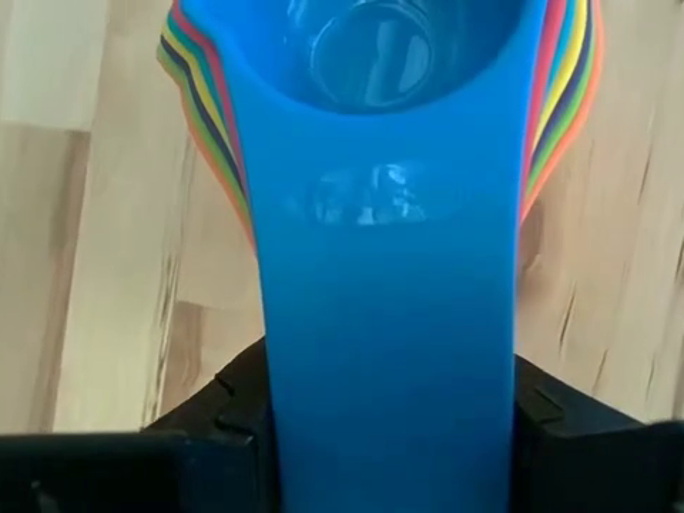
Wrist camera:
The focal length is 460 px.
1. Check whether the point at (x=475, y=488) lies at a greater depth than the point at (x=90, y=30).
A) Yes
B) No
B)
2. I'm wondering how far the point at (x=90, y=30) is from the point at (x=506, y=485).
A) 7.8 inches
B) 4.0 inches
A)
3. Tell me how far into the scene the point at (x=158, y=274) sits, measured from the camera.
A) 9.5 inches
B) 20.2 inches
C) 6.6 inches
D) 13.9 inches
C)
4. distance camera the point at (x=87, y=91)
A) 4.7 inches
B) 6.7 inches
B)
5. So how far is the point at (x=201, y=257) from the point at (x=475, y=488)?
A) 4.9 inches
B) 10.8 inches
A)
6. What's the camera depth reading for the point at (x=201, y=257)?
A) 6.4 inches
B) 4.2 inches
A)
7. Kindly provide the distance between the point at (x=158, y=274) and the point at (x=87, y=91).
A) 5.4 inches
B) 3.0 inches
B)
8. Which one is closer up, the point at (x=506, y=485) or the point at (x=599, y=270)?
A) the point at (x=506, y=485)
B) the point at (x=599, y=270)
A)
